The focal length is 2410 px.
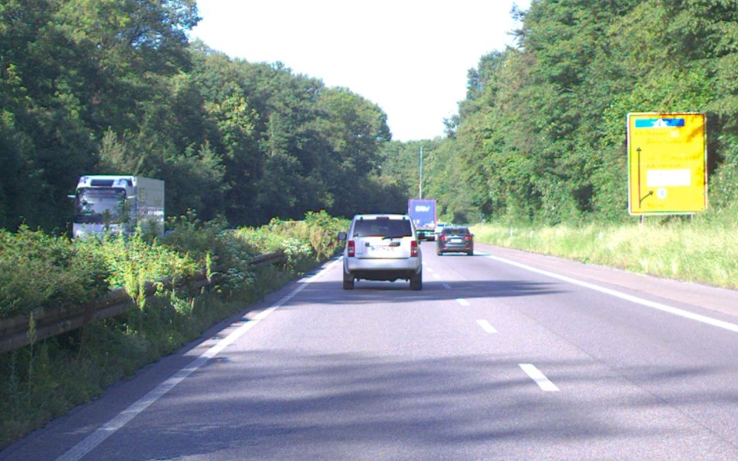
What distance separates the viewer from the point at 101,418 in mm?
18615

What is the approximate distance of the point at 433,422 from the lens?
60.2 feet

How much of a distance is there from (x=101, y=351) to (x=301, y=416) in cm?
495

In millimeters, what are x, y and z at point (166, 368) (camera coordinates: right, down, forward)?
(-2073, 1396, 24610)

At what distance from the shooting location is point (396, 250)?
54181mm

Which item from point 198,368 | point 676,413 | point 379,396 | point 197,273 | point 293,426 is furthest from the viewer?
point 197,273

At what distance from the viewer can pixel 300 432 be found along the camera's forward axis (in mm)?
17569

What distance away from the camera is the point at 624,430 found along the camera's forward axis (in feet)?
58.5

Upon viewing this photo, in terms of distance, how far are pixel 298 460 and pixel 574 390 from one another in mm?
6780

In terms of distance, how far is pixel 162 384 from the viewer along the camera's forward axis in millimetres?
22293

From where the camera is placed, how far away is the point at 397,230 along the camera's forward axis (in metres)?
54.3

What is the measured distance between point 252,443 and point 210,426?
133cm

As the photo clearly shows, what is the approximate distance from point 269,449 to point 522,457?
174cm

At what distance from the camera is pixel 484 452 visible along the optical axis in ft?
52.6

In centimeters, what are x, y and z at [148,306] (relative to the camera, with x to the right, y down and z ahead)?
(-256, 88, 2809)

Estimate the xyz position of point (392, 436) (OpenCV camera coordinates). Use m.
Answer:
(0.17, 1.47, 17.36)

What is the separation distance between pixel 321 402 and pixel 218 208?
24.3m

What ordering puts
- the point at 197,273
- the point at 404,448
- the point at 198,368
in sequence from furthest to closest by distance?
the point at 197,273
the point at 198,368
the point at 404,448

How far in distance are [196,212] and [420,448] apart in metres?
27.8

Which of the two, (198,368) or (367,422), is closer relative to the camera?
(367,422)

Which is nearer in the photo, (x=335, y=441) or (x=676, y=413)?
(x=335, y=441)

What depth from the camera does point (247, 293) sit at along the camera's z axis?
4311 centimetres

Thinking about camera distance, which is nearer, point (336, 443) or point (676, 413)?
point (336, 443)
